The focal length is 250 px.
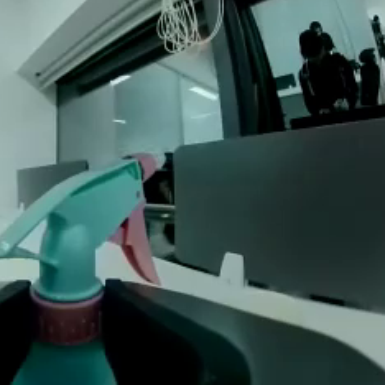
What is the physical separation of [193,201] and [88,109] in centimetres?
160.5

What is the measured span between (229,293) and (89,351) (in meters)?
0.37

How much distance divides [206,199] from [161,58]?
1.15 metres

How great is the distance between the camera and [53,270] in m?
0.09

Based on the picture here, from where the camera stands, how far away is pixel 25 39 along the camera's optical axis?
121.9cm

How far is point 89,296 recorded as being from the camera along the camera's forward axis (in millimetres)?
92

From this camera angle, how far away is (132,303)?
83 millimetres

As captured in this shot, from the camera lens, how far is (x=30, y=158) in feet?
4.87

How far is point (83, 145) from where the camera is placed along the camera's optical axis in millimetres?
1746

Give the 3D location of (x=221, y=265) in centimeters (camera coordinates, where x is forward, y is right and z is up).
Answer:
(47.8, 5.5, -12.9)

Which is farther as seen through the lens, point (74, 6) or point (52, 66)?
point (52, 66)

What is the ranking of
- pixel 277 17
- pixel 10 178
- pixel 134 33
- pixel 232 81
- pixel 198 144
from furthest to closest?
pixel 10 178, pixel 134 33, pixel 277 17, pixel 232 81, pixel 198 144

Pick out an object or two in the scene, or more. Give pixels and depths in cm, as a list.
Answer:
- pink collar (68, 318): 8.6 cm

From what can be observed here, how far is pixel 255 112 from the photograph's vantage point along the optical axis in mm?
883

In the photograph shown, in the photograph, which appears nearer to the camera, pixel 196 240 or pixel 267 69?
pixel 196 240

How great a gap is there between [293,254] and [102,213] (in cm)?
36.8

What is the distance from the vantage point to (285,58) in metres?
1.04

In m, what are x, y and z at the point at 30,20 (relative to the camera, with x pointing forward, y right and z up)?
(1.183, -0.965, 1.176)
